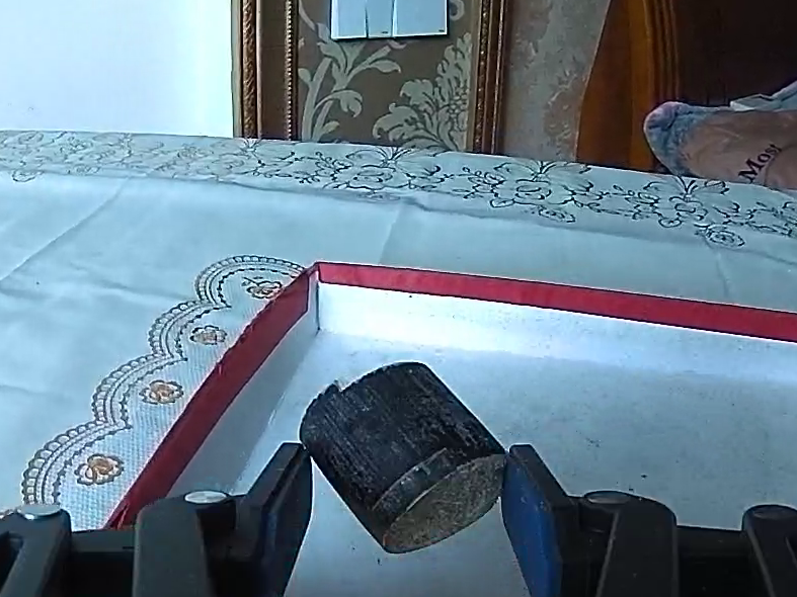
### Between the dark cylindrical chunk at column 400, row 448 and the tray at column 715, row 412, what's closest to the camera?
the dark cylindrical chunk

### Estimate depth: the wooden headboard at column 731, row 1. Report lengths in m.
1.254 m

### Find the true width of the dark cylindrical chunk at column 400, row 448. Report lengths in m.
0.030 m

